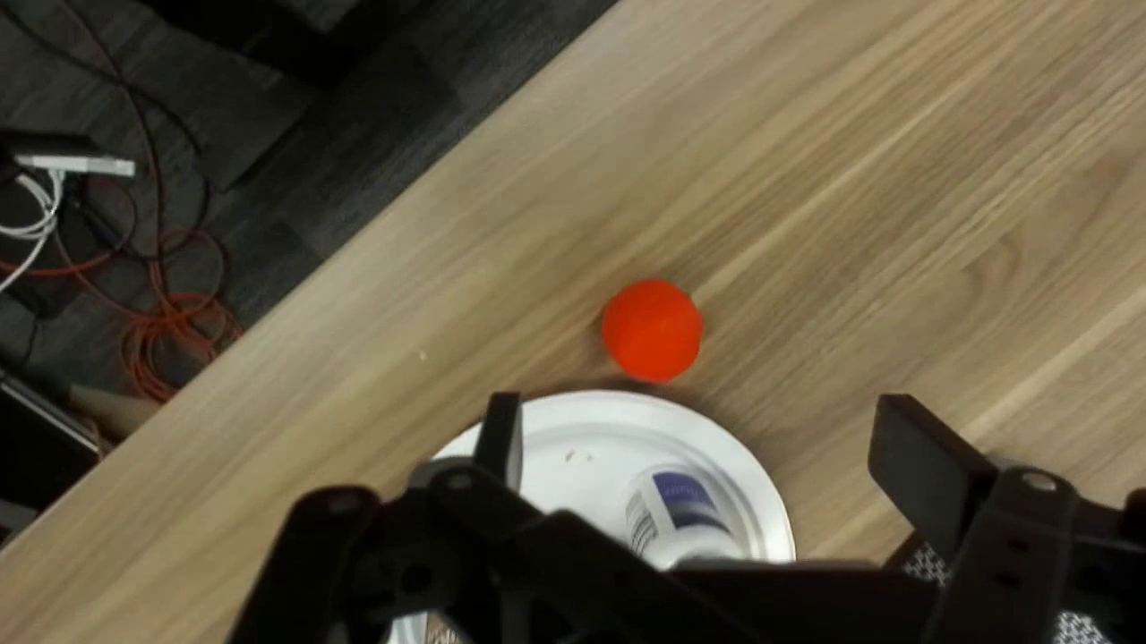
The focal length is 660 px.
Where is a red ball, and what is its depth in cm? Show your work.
Location: (654, 323)
Edges: (624, 289), (682, 372)
Apparent span = √((682 - 624)² + (372 - 289)²) = 101 px
True span ≈ 4.4 cm
Depth = focal length · true span / apparent span = 660 · 4.4 / 101 = 28.8 cm
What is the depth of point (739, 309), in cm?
32.2
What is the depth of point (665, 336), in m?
0.276
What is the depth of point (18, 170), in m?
1.206
